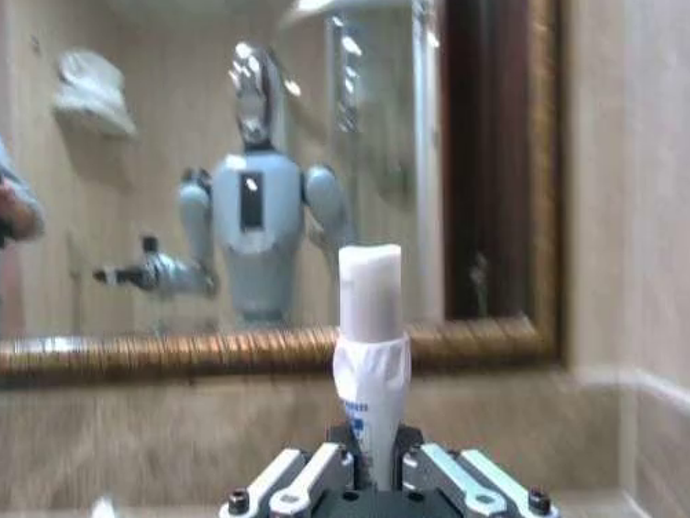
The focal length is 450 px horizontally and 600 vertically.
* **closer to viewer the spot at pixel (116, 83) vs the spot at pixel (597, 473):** The spot at pixel (597, 473)
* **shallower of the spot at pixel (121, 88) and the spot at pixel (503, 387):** The spot at pixel (503, 387)
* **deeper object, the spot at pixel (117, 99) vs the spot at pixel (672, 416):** The spot at pixel (117, 99)
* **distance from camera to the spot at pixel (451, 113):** 1.2 m
